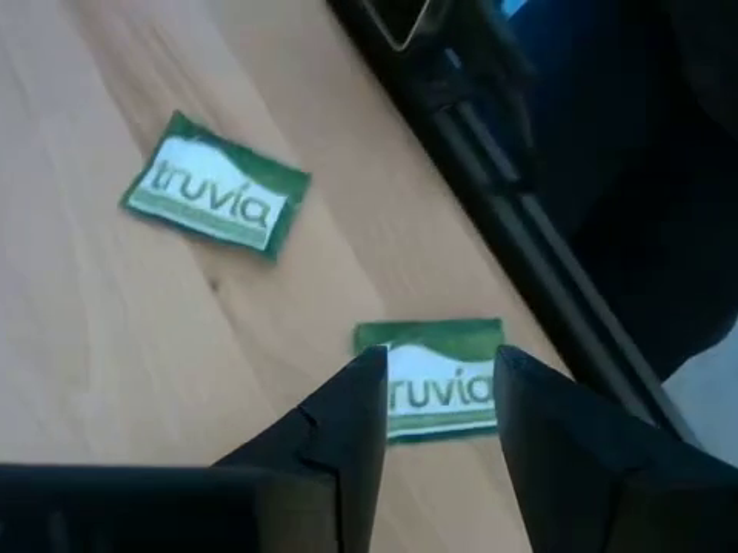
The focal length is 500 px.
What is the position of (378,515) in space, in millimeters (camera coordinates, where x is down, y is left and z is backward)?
(70, -3, -145)

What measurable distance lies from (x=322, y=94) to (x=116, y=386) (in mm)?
126

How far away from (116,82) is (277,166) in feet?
0.208

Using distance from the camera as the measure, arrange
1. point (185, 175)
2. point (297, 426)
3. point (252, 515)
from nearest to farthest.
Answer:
point (252, 515), point (297, 426), point (185, 175)

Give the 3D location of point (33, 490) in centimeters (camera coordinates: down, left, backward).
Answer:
(1.6, 2.4, -3.6)

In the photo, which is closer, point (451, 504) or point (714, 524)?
point (714, 524)

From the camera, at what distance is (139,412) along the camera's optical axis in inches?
5.51

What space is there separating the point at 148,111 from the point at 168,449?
0.371 feet

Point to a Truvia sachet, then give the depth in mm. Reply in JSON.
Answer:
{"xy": [425, 377], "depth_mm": 160}

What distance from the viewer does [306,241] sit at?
170mm

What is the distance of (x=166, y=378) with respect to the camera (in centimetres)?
14.5

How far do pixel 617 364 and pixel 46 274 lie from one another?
0.624 feet

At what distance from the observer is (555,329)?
0.181 metres

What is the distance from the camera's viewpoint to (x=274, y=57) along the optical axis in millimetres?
194

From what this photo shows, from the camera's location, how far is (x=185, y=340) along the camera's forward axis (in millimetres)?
150

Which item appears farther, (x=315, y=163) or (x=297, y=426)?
(x=315, y=163)

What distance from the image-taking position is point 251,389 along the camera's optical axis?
0.149 meters

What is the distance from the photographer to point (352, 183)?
0.599 ft
